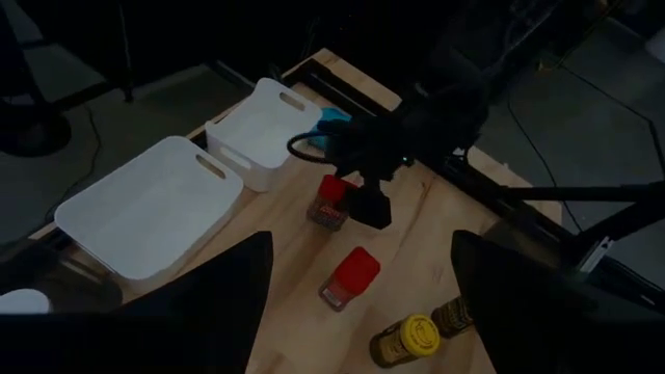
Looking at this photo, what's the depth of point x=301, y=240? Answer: It's 56.2 centimetres away.
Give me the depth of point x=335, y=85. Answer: Depth: 82.4 centimetres.
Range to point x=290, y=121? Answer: Roughly 64.0 centimetres from the viewpoint.
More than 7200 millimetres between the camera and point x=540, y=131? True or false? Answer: False.
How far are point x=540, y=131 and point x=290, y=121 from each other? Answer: approx 296.3 centimetres
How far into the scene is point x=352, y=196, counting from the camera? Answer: I'd estimate 44.8 centimetres.
